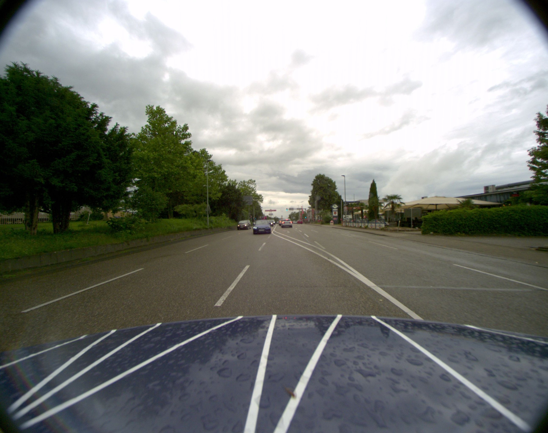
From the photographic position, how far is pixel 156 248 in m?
12.5

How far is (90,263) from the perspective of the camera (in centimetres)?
826

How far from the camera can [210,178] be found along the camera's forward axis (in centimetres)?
2696

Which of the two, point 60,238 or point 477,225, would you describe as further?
point 477,225

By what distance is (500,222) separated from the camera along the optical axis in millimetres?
14320

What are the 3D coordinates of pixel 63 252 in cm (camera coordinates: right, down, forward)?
(-855, 135, 777)

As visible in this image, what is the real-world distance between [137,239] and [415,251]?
15.6 m

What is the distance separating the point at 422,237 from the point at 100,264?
20.3 m

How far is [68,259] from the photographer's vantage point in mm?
7817

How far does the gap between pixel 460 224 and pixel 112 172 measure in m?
23.0

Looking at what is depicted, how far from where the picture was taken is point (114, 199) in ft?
38.3

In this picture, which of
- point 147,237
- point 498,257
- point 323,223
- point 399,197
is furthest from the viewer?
point 323,223

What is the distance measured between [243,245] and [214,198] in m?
20.7

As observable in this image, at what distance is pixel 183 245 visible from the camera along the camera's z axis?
13.4m

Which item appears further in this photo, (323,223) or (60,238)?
(323,223)

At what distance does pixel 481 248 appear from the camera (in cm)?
1012

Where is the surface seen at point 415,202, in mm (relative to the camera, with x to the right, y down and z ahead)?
(16987, -1957, 23343)

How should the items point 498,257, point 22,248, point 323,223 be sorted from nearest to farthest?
point 22,248
point 498,257
point 323,223

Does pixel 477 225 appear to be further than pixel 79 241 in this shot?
Yes

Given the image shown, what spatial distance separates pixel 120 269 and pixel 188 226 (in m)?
11.5

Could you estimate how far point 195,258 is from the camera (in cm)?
863

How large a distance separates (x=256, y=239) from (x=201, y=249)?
5.24 m

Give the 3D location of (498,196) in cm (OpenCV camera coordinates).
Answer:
(2313, -227, 1988)
